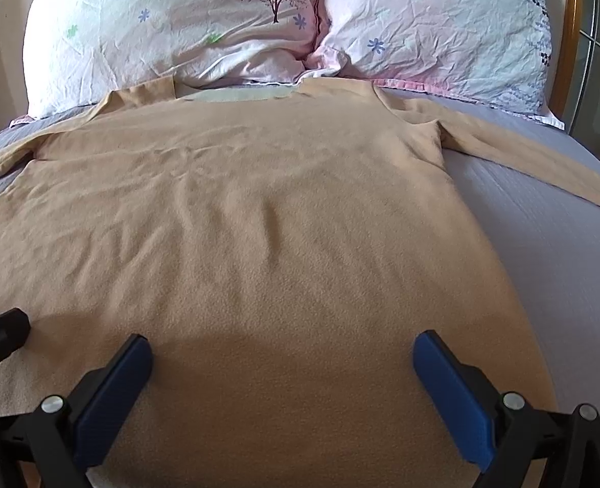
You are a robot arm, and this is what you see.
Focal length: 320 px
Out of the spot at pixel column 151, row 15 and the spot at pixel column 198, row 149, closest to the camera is the spot at pixel column 198, row 149.
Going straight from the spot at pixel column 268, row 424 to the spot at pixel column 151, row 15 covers 489 millimetres.
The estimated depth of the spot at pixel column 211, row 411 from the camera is 94 millimetres.
